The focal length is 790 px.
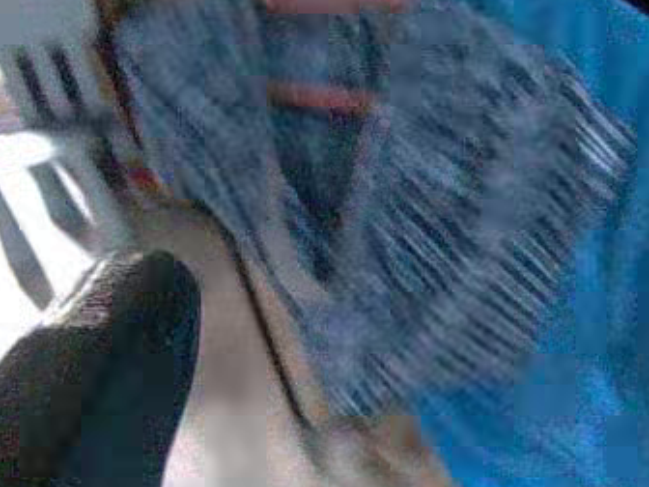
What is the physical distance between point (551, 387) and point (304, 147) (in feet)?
0.958

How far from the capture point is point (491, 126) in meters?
0.498

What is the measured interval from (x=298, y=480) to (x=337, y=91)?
718 millimetres

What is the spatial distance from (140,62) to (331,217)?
200 millimetres

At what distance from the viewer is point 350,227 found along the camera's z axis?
1.871 ft

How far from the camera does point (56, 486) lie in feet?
0.216

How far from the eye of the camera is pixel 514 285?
1.829ft

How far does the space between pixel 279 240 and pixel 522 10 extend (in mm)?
247

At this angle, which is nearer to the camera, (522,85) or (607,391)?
(522,85)

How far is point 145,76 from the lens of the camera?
0.645 meters

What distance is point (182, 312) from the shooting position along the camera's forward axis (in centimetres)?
9.4

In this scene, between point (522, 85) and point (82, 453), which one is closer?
point (82, 453)

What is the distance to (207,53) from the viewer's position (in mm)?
599

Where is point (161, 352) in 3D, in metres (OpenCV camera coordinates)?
(-0.017, 0.012, 0.085)

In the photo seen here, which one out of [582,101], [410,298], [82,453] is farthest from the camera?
[410,298]

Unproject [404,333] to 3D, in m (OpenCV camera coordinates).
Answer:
(0.062, 0.069, 0.596)

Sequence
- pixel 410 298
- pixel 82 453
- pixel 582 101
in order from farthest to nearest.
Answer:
pixel 410 298 → pixel 582 101 → pixel 82 453

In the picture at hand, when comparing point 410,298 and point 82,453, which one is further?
point 410,298

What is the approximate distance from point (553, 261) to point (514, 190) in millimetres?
70

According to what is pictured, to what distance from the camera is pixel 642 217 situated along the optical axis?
549 mm

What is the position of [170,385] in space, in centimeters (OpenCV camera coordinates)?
(-1.7, 1.6, 9.1)

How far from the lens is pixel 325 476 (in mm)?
1121

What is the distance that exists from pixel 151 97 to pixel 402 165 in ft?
0.772
